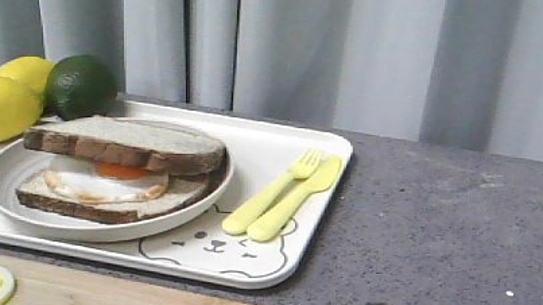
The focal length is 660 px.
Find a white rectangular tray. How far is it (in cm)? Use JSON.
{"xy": [194, 250], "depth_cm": 51.0}
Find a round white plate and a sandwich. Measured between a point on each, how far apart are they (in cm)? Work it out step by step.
Round white plate: at (18, 162), depth ~ 57.4 cm
Sandwich: at (116, 172), depth ~ 54.6 cm
Difference in the image plane ~ 9.4 cm
Depth difference = 57.4 - 54.6 = 2.8 cm
Distance = sqrt(difference in the image plane**2 + depth difference**2) = sqrt(9.4**2 + 2.8**2) = 9.8 cm
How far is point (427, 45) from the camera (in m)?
0.699
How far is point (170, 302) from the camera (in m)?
0.432
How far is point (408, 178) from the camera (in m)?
0.653
